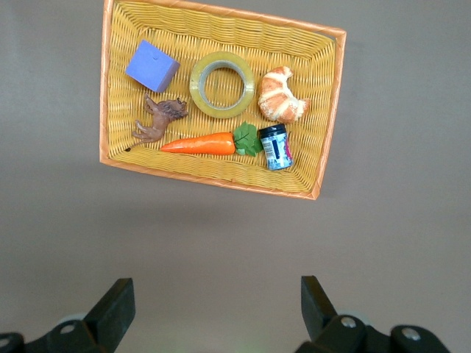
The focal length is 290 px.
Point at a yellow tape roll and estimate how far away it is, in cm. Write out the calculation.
Location: (216, 60)
Opposite edges: (222, 51), (222, 118)
Size in pixels = 118 - 51 = 67 px
Physical size ≈ 10.9 cm
Distance = focal length × physical size / size in pixels = 290 × 10.9 / 67 = 47.2 cm
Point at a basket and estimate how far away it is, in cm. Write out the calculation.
Location: (188, 31)
Opposite edges: (101, 76), (335, 116)
Size in pixels = √((335 - 101)² + (116 - 76)²) = 237 px
Physical size ≈ 39.0 cm
Distance = focal length × physical size / size in pixels = 290 × 39.0 / 237 = 47.7 cm
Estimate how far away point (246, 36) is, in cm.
48.5
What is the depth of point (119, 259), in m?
0.590
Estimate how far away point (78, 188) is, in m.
0.567
